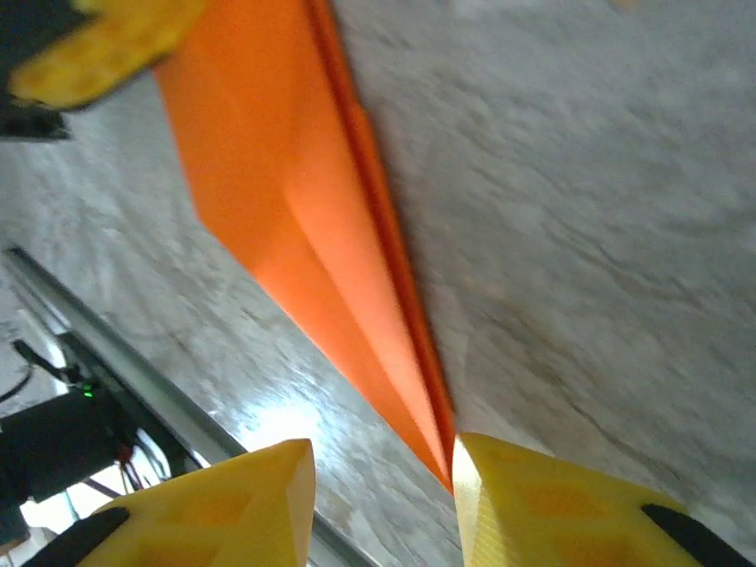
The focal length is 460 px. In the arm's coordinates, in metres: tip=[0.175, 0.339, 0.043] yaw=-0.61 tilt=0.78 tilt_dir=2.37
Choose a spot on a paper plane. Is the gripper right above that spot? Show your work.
Paper plane: at (297, 226)
Spot straight below the gripper: (455, 408)
Offset right in the picture ≈ -0.054 m
Offset up in the picture ≈ 0.038 m
Picture right, in the arm's axes = (cos(yaw), sin(yaw)) = (cos(-0.61), sin(-0.61)) = (0.820, -0.573)
Picture up, in the arm's axes = (-sin(yaw), cos(yaw)) = (0.573, 0.820)
Move = offset right × picture right + offset up × picture up = -0.054 × (0.820, -0.573) + 0.038 × (0.573, 0.820) = (-0.023, 0.062) m
Target = tip + move = (0.175, 0.339) + (-0.023, 0.062) = (0.152, 0.401) m
Length of the move = √((-0.023)² + 0.062²) = 0.066 m
Lined up (within 0.02 m)? 0.066 ≥ 0.02, so no
